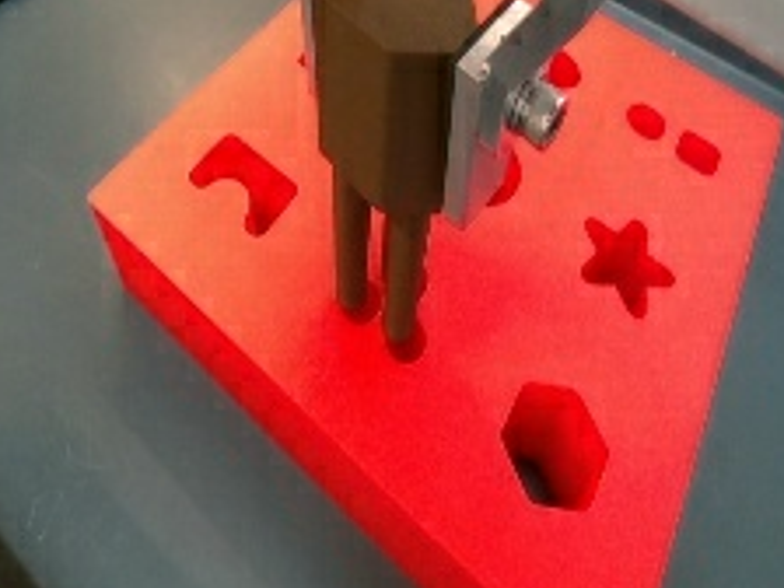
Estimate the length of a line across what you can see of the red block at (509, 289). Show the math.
Physical size: about 23.9 cm
Opposite edges: (320, 479), (716, 83)
Size in the image = sqrt((716 - 320)^2 + (479 - 83)^2) = 560 px
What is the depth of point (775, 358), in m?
0.259
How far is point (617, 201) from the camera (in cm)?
23.3
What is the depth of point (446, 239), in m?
0.218
